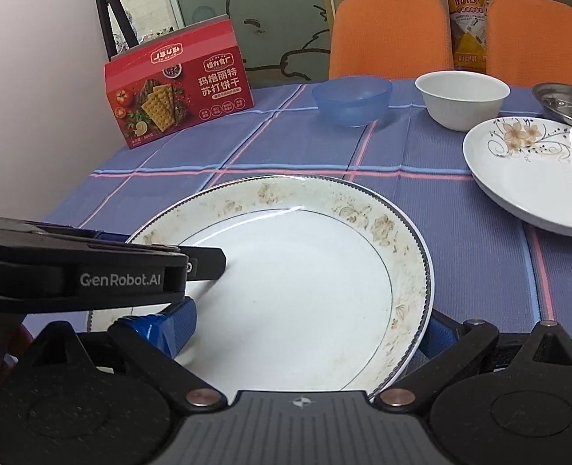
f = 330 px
> The blue plastic bowl at x=351, y=102 and the smaller flower-patterned plate at x=553, y=179: which is further from the camera?
The blue plastic bowl.
> Which is closer to the camera if you compare the red cracker box at x=180, y=99 and the spot at x=501, y=187?
The spot at x=501, y=187.
> I'd like the distance from the camera to the spot at x=244, y=237. Roughly is fine.
19 centimeters.
> I need to know which of the spot at x=121, y=195 and the spot at x=242, y=95 is farther from the camera.
The spot at x=242, y=95.
> How far away from the viewer does the spot at x=148, y=127 sit? Roughly is fine.
51 centimeters.
> Distance of the spot at x=265, y=103 from camera < 90 centimeters?
Yes.
